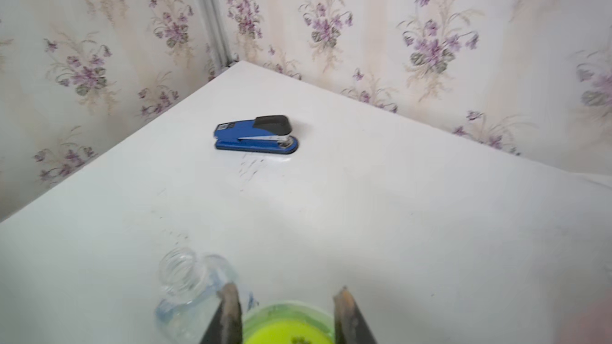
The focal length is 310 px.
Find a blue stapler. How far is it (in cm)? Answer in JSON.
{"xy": [263, 134], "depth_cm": 53.5}
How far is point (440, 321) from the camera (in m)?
0.333
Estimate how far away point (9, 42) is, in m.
0.521
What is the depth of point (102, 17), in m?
0.617
